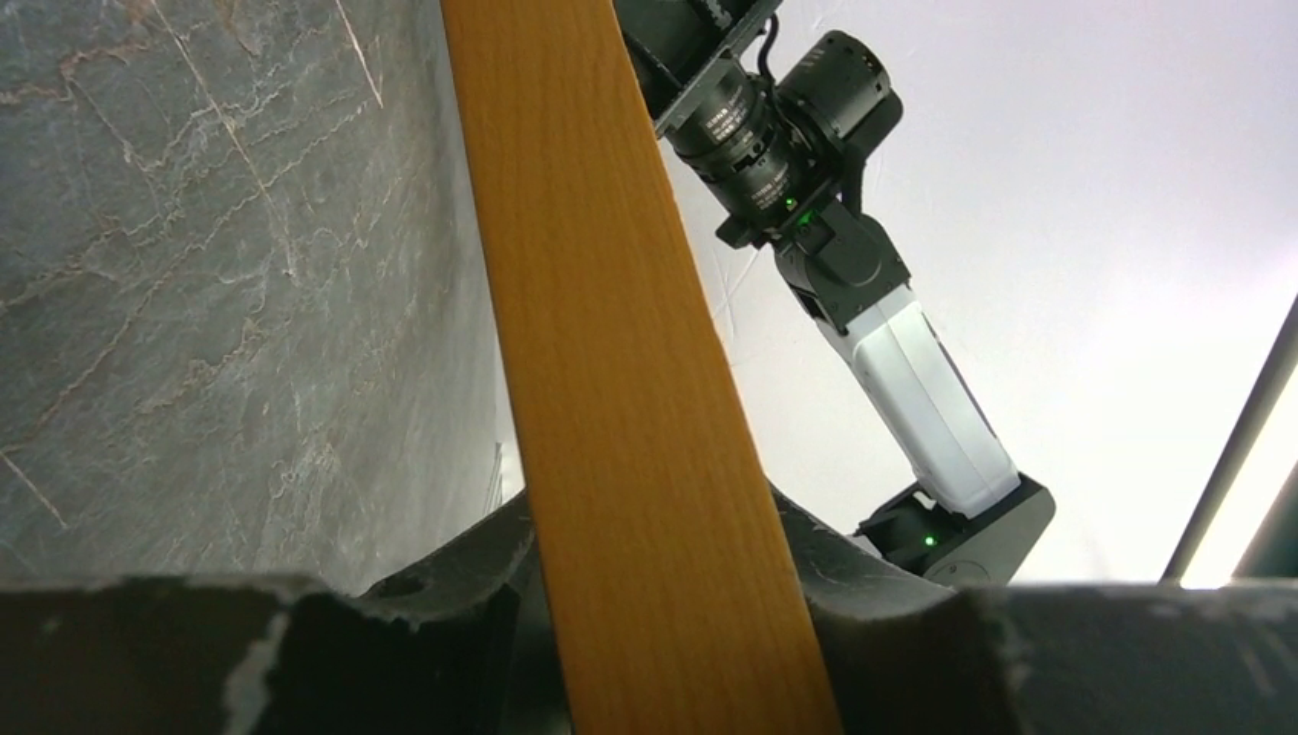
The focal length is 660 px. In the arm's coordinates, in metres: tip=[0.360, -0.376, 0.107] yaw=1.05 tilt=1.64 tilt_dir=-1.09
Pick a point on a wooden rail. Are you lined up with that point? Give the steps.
Wooden rail: pixel (643, 383)
Going straight down, the gripper lands at: (194, 455)
Offset right in the picture: about 0.083 m
Offset up in the picture: about -0.008 m, after correcting for the viewing angle (in raw pixels, the point is above the landing spot)
Picture right, in the arm's axes = (cos(yaw), sin(yaw)) = (cos(1.05), sin(1.05)) = (0.498, 0.867)
Picture up, in the arm's axes = (-sin(yaw), cos(yaw)) = (-0.867, 0.498)
Move = offset right * picture right + offset up * picture up = 0.083 * (0.498, 0.867) + (-0.008) * (-0.867, 0.498) = (0.048, 0.068) m
New position = tip + move = (0.360, -0.376) + (0.048, 0.068) = (0.408, -0.308) m
Length of the move = sqrt(0.048^2 + 0.068^2) = 0.083 m
Lined up (within 0.02 m)? 0.083 >= 0.02, so no
